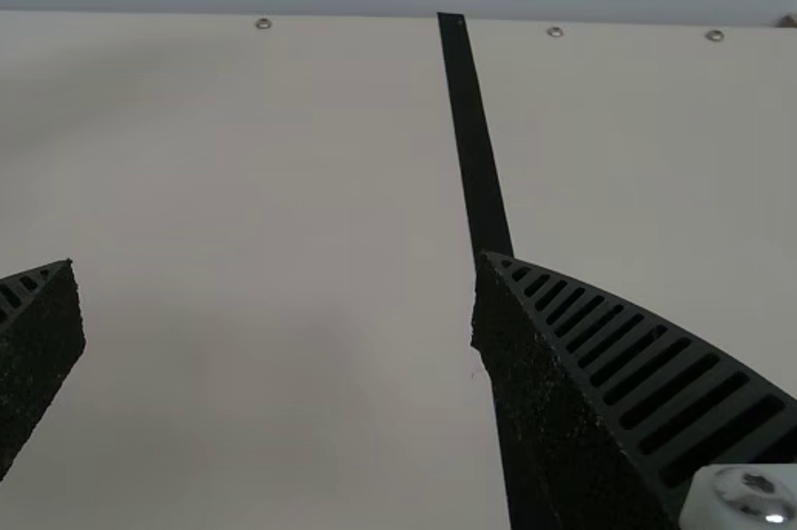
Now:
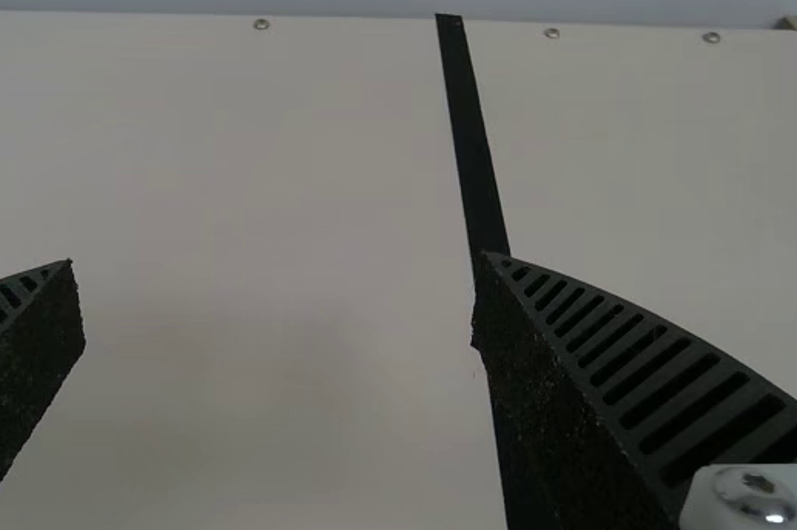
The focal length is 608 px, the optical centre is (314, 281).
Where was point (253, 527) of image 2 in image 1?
[255, 529]
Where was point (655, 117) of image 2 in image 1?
[659, 117]
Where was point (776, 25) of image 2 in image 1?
[779, 23]
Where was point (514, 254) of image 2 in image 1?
[516, 255]
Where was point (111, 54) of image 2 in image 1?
[113, 55]
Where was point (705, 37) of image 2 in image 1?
[708, 36]
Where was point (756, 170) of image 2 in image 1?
[760, 169]
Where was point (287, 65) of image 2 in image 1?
[289, 65]
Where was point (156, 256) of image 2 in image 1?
[158, 257]
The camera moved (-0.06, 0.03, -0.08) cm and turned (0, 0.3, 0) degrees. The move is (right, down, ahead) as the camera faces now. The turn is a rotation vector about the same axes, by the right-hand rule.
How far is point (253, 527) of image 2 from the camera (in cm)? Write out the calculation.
Match in image 1: (255, 529)
Lens distortion: small
Corrected for the turn = (255, 529) rotated by (0, -0.3, 0) degrees = (252, 529)
Disparity in y = 529 - 527 = 2 px, too small to triangulate
Depth by eye ≈ 26.4 cm
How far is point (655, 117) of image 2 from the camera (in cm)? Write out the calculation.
Match in image 1: (659, 117)
Lens distortion: small
Corrected for the turn = (659, 117) rotated by (0, -0.3, 0) degrees = (655, 117)
Disparity in x = 655 - 655 = 0 px, too small to triangulate
Depth by eye ≈ 44.7 cm
